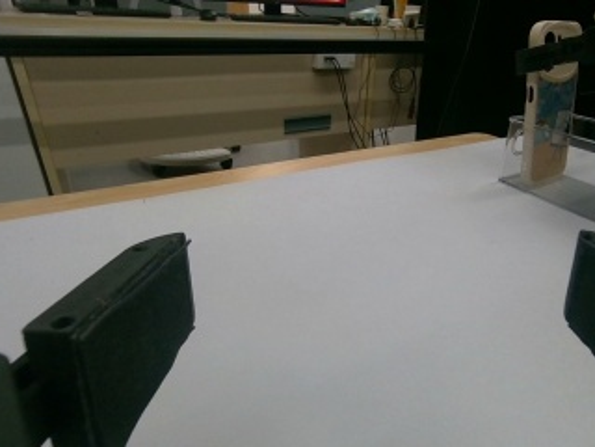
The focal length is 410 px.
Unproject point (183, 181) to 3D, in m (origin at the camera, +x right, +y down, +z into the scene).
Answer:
(-0.135, -0.050, 0.498)

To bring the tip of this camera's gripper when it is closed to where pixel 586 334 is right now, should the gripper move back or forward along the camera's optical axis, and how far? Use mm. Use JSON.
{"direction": "back", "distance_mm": 32}

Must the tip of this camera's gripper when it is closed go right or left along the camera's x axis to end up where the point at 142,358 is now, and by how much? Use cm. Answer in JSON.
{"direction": "left", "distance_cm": 4.8}

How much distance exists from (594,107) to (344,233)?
1.050m

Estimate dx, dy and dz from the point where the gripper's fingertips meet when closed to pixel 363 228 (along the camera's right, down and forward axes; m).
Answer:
(0.038, -0.003, 0.238)

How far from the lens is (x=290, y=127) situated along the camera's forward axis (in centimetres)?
161.6

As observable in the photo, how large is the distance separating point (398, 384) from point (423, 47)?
1.426 metres

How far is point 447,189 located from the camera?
0.432m

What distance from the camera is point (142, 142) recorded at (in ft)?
4.613

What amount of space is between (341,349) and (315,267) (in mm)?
82

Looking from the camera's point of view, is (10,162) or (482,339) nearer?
(482,339)

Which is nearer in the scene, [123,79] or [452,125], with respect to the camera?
[123,79]

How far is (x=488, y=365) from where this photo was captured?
0.685 ft

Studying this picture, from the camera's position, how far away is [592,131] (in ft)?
1.368

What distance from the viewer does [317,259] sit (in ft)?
1.005

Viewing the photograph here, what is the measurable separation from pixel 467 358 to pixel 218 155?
202.5 centimetres

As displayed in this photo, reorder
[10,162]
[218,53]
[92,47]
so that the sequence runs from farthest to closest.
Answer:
[10,162] → [218,53] → [92,47]

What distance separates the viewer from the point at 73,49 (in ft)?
3.088

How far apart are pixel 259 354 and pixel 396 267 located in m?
0.126

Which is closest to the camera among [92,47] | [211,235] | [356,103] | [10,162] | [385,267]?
[385,267]

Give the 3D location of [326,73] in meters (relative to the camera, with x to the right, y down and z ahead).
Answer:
(0.116, -0.584, 1.569)

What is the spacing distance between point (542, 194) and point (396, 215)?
0.173 meters

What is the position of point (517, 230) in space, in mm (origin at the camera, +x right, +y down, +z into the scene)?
(199, 6, 347)

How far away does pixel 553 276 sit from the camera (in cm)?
28.2

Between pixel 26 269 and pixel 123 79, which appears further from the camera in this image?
pixel 123 79

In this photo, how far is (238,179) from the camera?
50.2 cm

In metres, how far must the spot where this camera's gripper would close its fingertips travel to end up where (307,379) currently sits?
0.119
